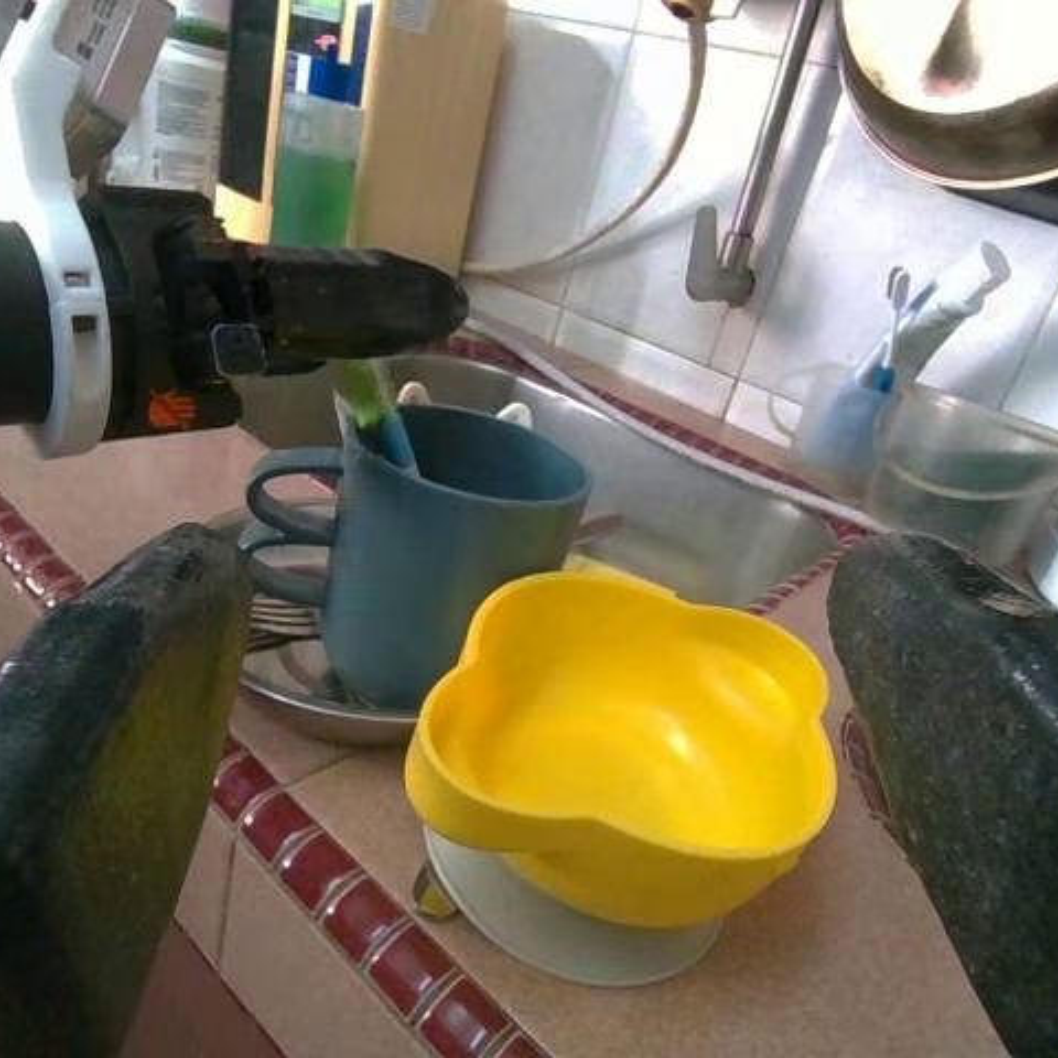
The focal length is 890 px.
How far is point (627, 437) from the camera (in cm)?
72.2
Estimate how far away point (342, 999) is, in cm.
24.3
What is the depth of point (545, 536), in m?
0.283
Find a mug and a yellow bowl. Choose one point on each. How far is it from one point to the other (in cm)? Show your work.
Mug: at (439, 543), depth ≈ 27.1 cm
Yellow bowl: at (629, 739), depth ≈ 28.3 cm
Offset in the image plane ≈ 8.7 cm
Depth offset = 28.3 - 27.1 = 1.2 cm
Straight-line distance = sqrt(offset in the image plane^2 + depth offset^2) = sqrt(8.7^2 + 1.2^2) = 8.8 cm
